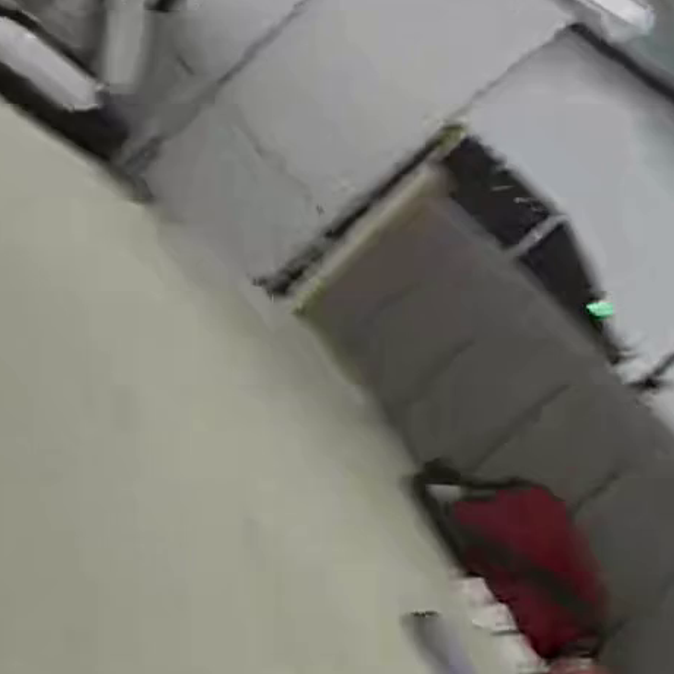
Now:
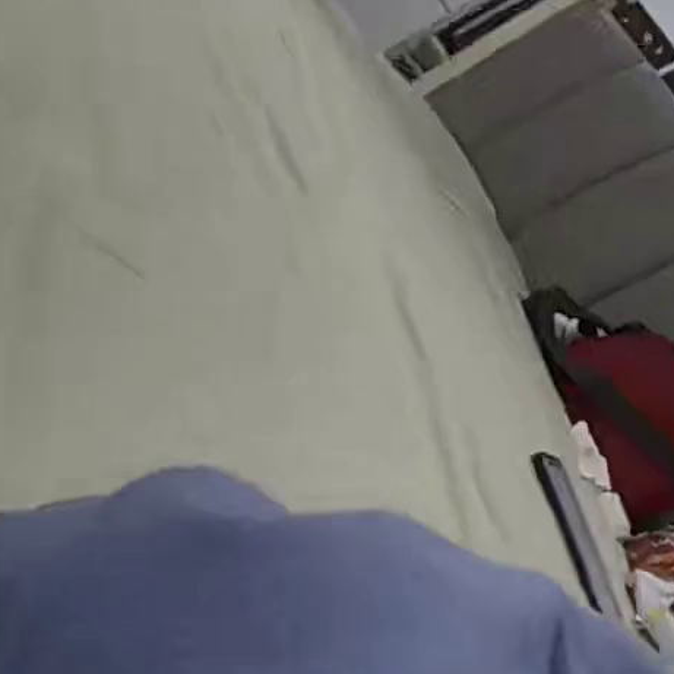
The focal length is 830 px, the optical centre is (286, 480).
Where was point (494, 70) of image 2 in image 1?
[357, 270]
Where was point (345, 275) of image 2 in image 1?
[175, 497]
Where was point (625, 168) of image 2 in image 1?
[476, 338]
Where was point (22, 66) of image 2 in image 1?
out of view
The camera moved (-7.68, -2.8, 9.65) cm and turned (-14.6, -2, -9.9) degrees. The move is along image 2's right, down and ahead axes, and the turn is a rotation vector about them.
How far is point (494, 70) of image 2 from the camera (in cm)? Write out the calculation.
Match in image 1: (357, 270)
Lens distortion: too large to triangulate
Estimated depth ≈ 121.6 cm
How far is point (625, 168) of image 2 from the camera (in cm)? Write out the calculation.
Match in image 1: (476, 338)
Lens distortion: too large to triangulate
Estimated depth ≈ 107.5 cm
